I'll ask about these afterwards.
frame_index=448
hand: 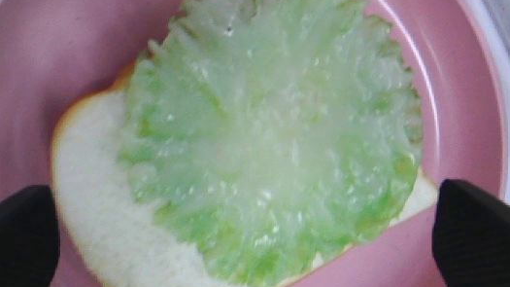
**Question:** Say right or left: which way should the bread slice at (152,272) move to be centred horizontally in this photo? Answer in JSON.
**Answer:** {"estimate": "right"}

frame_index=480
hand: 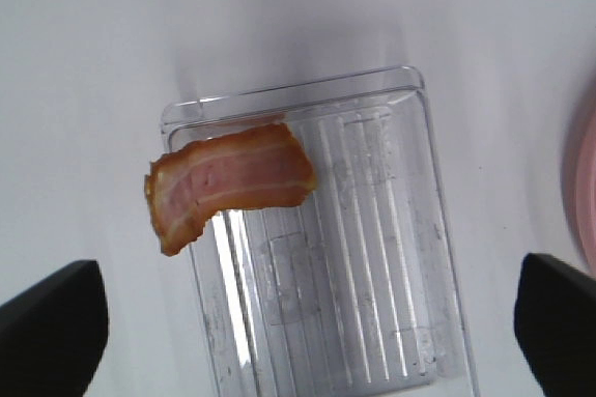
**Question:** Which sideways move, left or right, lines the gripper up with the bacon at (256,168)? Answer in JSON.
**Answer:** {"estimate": "left"}

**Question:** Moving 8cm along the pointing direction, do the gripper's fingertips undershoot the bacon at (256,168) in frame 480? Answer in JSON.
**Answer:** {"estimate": true}

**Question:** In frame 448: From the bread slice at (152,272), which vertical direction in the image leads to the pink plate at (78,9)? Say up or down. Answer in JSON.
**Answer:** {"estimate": "up"}

